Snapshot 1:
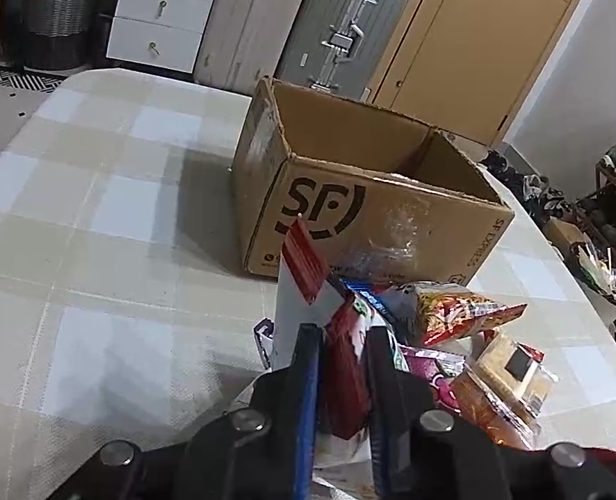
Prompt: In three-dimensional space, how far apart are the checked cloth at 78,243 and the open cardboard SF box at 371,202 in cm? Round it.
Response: Looks like 21 centimetres.

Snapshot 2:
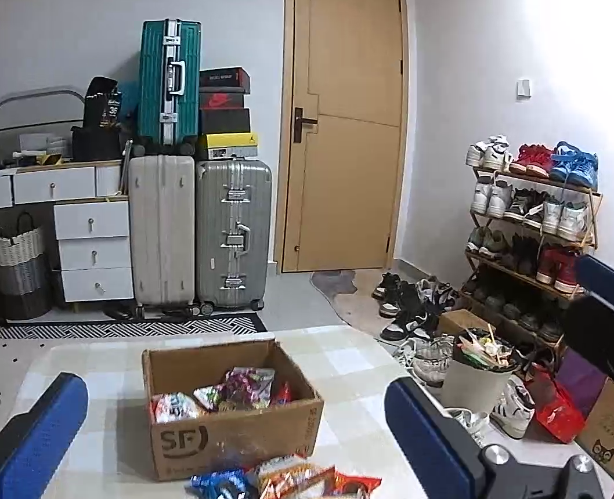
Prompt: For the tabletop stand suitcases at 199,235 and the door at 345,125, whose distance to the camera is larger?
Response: The door, I'd say.

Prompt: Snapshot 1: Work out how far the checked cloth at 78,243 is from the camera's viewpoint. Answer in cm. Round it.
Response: 28 centimetres or so.

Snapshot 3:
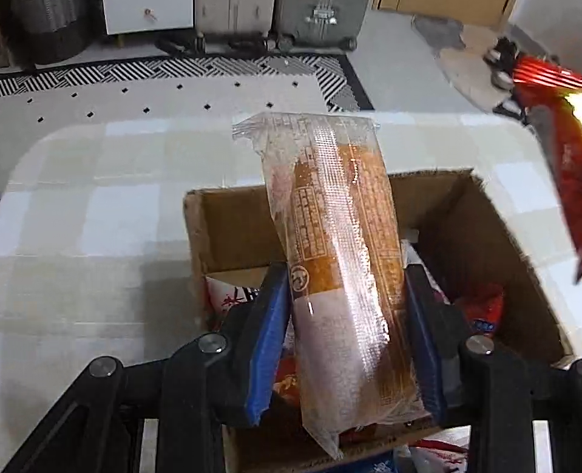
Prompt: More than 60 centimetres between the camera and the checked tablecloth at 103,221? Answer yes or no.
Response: no

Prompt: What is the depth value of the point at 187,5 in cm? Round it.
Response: About 113 centimetres from the camera.

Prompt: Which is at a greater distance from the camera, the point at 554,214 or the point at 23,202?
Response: That's the point at 554,214.

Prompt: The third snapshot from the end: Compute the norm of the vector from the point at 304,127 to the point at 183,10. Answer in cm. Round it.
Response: Somewhere around 122 centimetres.

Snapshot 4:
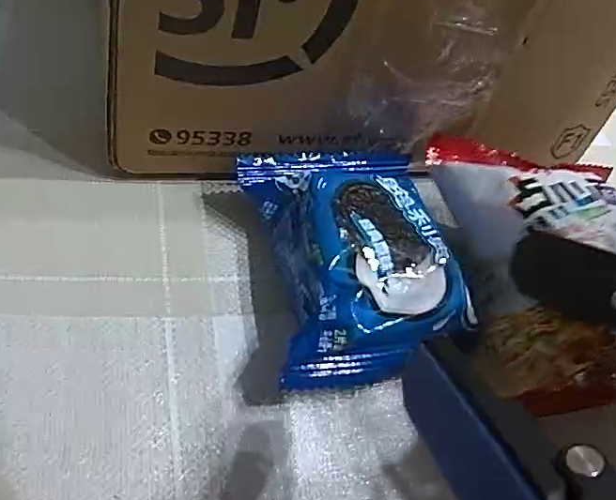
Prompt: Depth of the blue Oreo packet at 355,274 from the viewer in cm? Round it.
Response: It's about 17 centimetres away.

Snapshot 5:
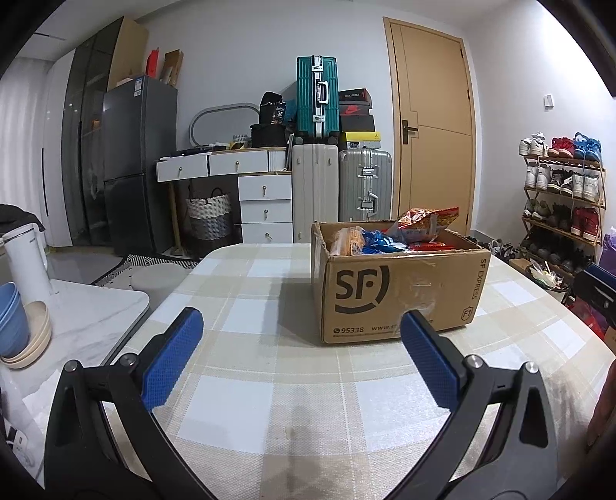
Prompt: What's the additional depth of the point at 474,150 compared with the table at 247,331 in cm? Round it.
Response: The point at 474,150 is 161 centimetres farther back.

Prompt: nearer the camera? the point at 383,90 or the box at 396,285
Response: The closer one is the box at 396,285.

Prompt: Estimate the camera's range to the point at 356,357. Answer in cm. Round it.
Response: That's 22 centimetres.

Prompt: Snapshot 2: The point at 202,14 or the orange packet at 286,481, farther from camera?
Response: The point at 202,14.

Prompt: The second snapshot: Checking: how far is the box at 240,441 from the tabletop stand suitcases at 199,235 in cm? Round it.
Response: Around 134 centimetres.

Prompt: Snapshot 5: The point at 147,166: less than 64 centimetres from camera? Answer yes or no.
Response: no

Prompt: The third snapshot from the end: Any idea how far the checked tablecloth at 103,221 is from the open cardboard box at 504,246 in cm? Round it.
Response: 36 centimetres or so.

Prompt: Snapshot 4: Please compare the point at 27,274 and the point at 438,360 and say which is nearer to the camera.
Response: The point at 438,360 is closer to the camera.

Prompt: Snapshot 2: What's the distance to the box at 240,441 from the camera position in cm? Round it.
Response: The depth is 40 centimetres.

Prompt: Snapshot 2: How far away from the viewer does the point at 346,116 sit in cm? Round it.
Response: Depth: 237 centimetres.

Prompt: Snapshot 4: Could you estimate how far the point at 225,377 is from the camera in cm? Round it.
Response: The camera is 18 centimetres from the point at 225,377.

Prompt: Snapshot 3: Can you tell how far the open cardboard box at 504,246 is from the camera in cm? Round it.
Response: Estimated at 23 centimetres.

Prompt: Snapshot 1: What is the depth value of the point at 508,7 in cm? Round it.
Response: It's about 190 centimetres away.

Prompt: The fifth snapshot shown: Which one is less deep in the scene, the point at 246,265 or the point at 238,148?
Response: Going with the point at 246,265.

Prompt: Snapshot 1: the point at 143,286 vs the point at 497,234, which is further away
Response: The point at 497,234.

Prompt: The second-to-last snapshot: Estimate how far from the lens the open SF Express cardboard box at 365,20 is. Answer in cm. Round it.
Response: Depth: 16 centimetres.

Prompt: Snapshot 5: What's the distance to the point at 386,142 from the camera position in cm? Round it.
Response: The depth is 187 centimetres.

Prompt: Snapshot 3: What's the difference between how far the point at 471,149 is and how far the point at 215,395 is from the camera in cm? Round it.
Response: The point at 471,149 is 38 centimetres farther back.

